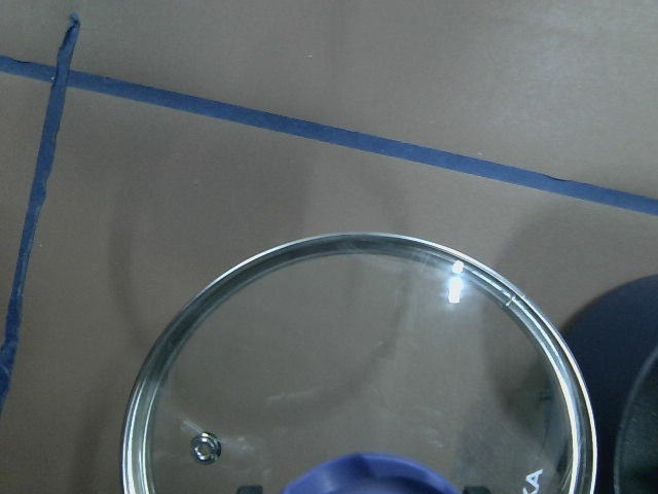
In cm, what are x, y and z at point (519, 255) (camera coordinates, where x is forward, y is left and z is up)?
(29.4, -11.7, -0.4)

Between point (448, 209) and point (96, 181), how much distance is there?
0.705 ft

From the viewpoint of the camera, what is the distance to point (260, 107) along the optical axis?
0.949 ft

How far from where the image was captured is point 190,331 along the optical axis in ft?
0.66

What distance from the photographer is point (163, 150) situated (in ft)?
0.95

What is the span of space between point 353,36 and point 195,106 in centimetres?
10.4

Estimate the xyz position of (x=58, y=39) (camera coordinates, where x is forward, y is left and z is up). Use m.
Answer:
(0.287, 0.164, 0.127)

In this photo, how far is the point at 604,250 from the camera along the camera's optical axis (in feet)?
0.97

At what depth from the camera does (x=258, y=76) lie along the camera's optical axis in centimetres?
28.9

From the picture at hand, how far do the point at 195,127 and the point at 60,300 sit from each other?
134mm

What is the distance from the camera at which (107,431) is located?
29.4cm

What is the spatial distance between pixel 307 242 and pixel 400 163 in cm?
11.3

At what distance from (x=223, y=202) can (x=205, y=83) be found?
7.2cm

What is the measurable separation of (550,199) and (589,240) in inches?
1.39

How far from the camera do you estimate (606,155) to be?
0.29 metres

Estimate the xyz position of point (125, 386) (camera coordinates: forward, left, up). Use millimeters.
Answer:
(293, 125, -84)

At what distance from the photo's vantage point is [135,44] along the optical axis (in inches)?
11.32

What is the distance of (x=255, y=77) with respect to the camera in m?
0.29
